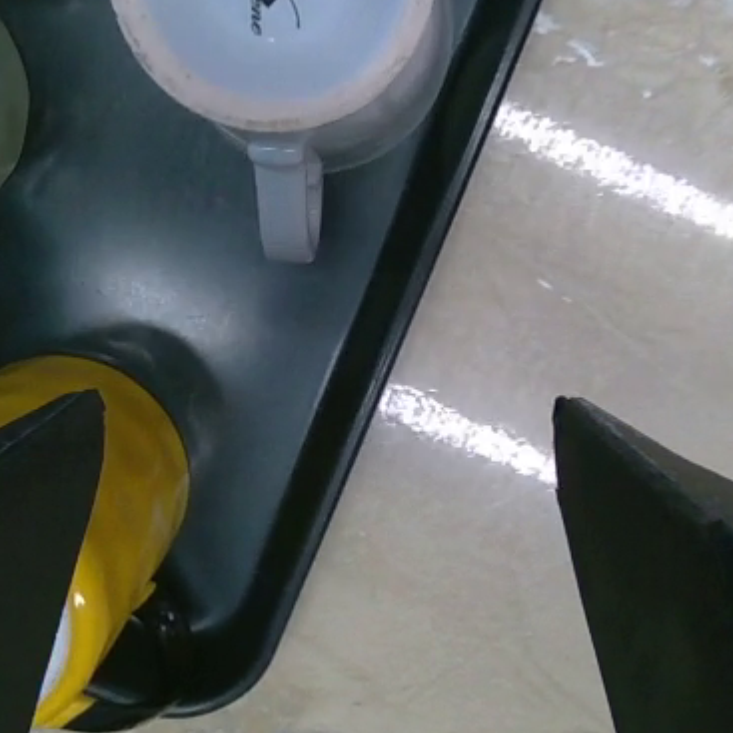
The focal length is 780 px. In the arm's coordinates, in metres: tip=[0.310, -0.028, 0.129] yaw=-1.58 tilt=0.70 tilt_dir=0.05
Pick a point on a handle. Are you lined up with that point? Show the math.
Handle: pixel (286, 170)
Going straight down, the gripper lands at: (354, 314)
Gap right in the picture ≈ -0.014 m
Gap up in the picture ≈ 0.046 m
Picture right, in the arm's axes = (cos(yaw), sin(yaw)) = (cos(-1.58), sin(-1.58)) = (-0.009, -1.000)
Picture up, in the arm's axes = (-sin(yaw), cos(yaw)) = (1.000, -0.009)
Move = gap right · picture right + gap up · picture up = -0.014 · (-0.009, -1.000) + 0.046 · (1.000, -0.009) = (0.046, 0.014) m
Goal = tip + move = (0.310, -0.028) + (0.046, 0.014) = (0.356, -0.014) m
Length of the move = √(0.046² + 0.014²) = 0.048 m
Lined up (within 0.02 m)? 0.048 ≥ 0.02, so no
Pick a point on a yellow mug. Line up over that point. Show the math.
Yellow mug: pixel (140, 502)
Going straight down, the gripper lands at: (354, 314)
Gap right in the picture ≈ -0.063 m
Gap up in the picture ≈ -0.053 m
Picture right, in the arm's axes = (cos(yaw), sin(yaw)) = (cos(-1.58), sin(-1.58)) = (-0.009, -1.000)
Picture up, in the arm's axes = (-sin(yaw), cos(yaw)) = (1.000, -0.009)
Move = gap right · picture right + gap up · picture up = -0.063 · (-0.009, -1.000) + (-0.053) · (1.000, -0.009) = (-0.052, 0.063) m
Goal = tip + move = (0.310, -0.028) + (-0.052, 0.063) = (0.258, 0.035) m
Length of the move = √((-0.052)² + 0.063²) = 0.082 m
Lined up before the move (within 0.02 m)? 0.082 ≥ 0.02, so no
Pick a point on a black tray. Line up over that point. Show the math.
Black tray: pixel (112, 250)
Going straight down, the gripper lands at: (354, 314)
Gap right in the picture ≈ -0.081 m
Gap up in the picture ≈ 0.020 m
Picture right, in the arm's axes = (cos(yaw), sin(yaw)) = (cos(-1.58), sin(-1.58)) = (-0.009, -1.000)
Picture up, in the arm's axes = (-sin(yaw), cos(yaw)) = (1.000, -0.009)
Move = gap right · picture right + gap up · picture up = -0.081 · (-0.009, -1.000) + 0.020 · (1.000, -0.009) = (0.021, 0.081) m
Goal = tip + move = (0.310, -0.028) + (0.021, 0.081) = (0.331, 0.053) m
Length of the move = √(0.021² + 0.081²) = 0.084 m
Lined up before the move (within 0.02 m)? 0.084 ≥ 0.02, so no
